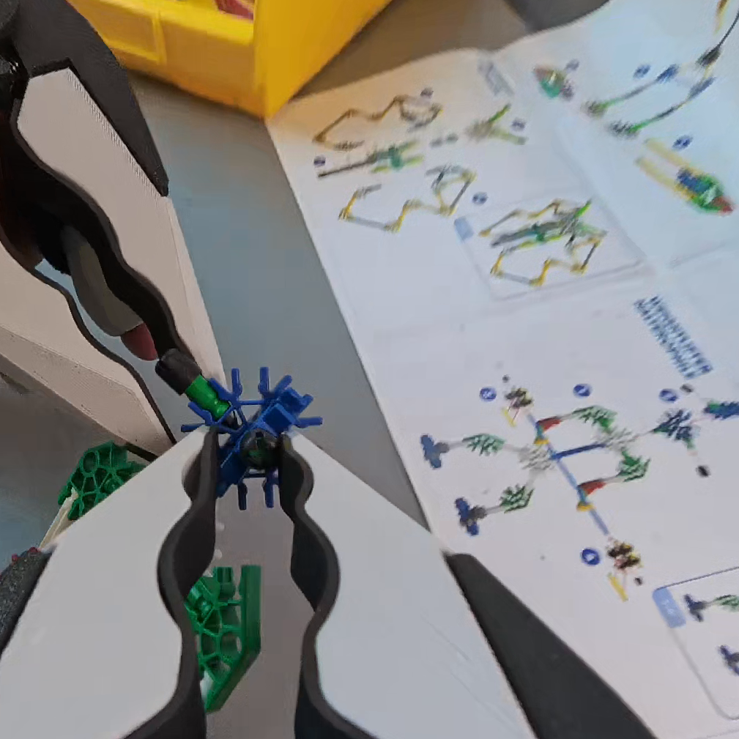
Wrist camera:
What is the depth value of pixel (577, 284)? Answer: 308mm
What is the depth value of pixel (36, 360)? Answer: 133mm
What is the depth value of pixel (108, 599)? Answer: 76mm
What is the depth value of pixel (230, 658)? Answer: 143mm
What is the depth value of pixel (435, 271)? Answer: 310mm
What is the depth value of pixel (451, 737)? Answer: 63mm
